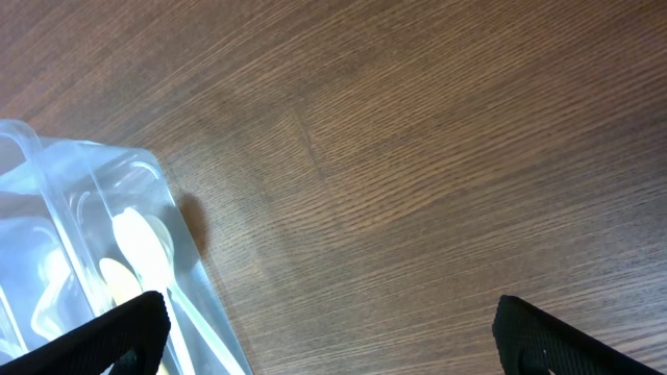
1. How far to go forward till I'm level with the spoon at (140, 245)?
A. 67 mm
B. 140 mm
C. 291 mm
B
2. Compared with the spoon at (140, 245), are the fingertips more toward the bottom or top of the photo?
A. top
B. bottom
B
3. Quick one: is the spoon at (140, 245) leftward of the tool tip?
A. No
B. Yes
B
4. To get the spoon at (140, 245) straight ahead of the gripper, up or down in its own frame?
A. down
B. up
A
